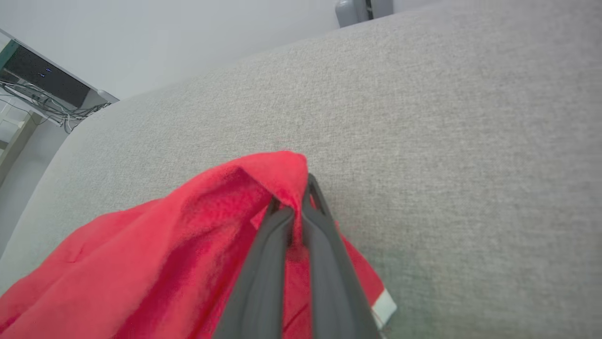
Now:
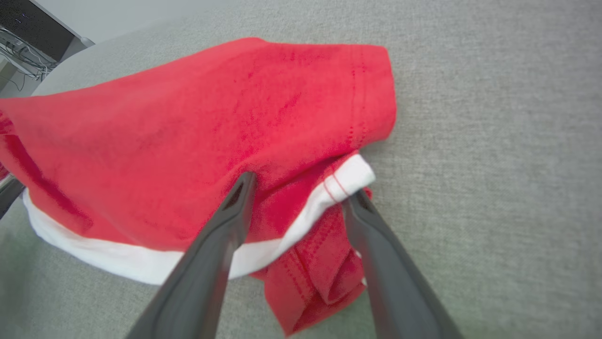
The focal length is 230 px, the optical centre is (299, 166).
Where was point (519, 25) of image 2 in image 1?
[503, 100]
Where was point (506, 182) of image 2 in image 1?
[494, 289]
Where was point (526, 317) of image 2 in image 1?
out of view
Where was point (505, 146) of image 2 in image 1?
[492, 246]
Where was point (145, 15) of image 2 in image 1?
[154, 66]
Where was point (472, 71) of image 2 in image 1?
[456, 158]
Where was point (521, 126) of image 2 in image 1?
[509, 224]
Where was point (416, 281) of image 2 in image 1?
on the gripper
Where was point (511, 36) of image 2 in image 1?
[495, 113]
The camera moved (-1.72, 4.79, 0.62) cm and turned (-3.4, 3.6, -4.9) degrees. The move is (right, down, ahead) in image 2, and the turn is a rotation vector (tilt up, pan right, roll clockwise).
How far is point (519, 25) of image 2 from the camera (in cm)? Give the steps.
Same point in image 1: (503, 100)
Lens distortion: too large to triangulate
Depth by eye ≈ 13.1 cm
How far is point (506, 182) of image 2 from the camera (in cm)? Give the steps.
Same point in image 1: (494, 289)
Lens distortion: too large to triangulate
Depth by eye ≈ 9.9 cm
